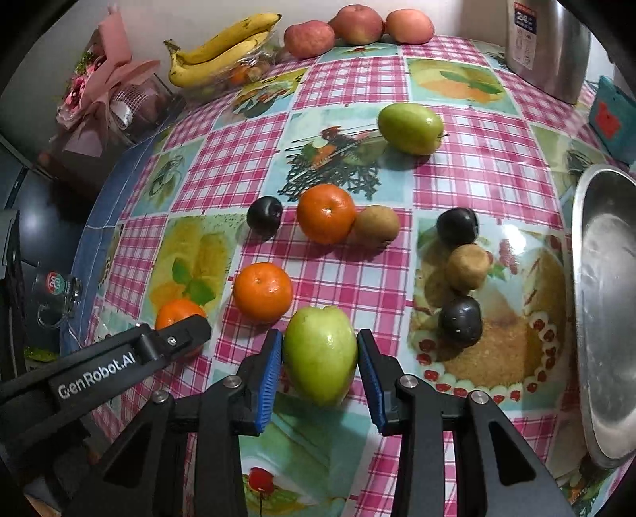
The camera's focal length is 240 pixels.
Q: Which would turn out longer in real life, the tan fruit seen at (376, 227) or the orange seen at (325, 212)?
A: The orange
Q: The spot occupied by the tan fruit seen at (376, 227) is where the orange seen at (325, 212) needs to end up; what move in the camera's left/right, up/down and forward/back directions gets it there? (Unit: m)
A: 0.027 meters right, 0.009 meters down and 0.005 meters back
Q: If the orange seen at (325, 212) is your reference, is the green apple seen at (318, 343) up or down in this image?
A: Down
